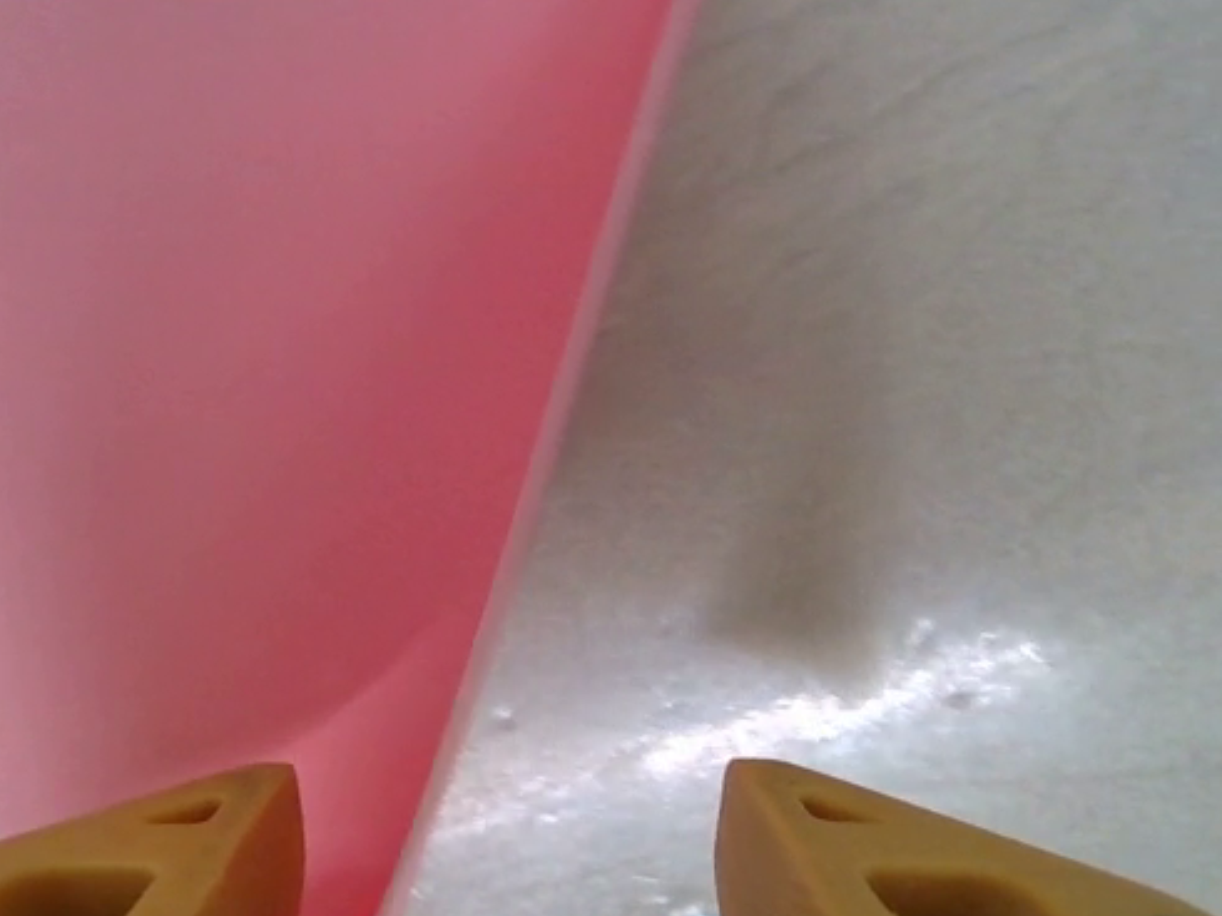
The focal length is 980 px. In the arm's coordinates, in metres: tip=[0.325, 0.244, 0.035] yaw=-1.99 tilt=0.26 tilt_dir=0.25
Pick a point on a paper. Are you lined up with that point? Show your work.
Paper: at (177, 297)
Spot straight below the gripper: (547, 691)
Offset right in the picture ≈ -0.041 m
Offset up in the picture ≈ 0.045 m
Picture right, in the arm's axes = (cos(yaw), sin(yaw)) = (cos(-1.99), sin(-1.99)) = (-0.407, -0.913)
Picture up, in the arm's axes = (-sin(yaw), cos(yaw)) = (0.913, -0.407)
Move = offset right × picture right + offset up × picture up = -0.041 × (-0.407, -0.913) + 0.045 × (0.913, -0.407) = (0.058, 0.019) m
Target = tip + move = (0.325, 0.244) + (0.058, 0.019) = (0.383, 0.263) m
Length of the move = √(0.058² + 0.019²) = 0.061 m
Lined up (within 0.02 m)? 0.061 ≥ 0.02, so no
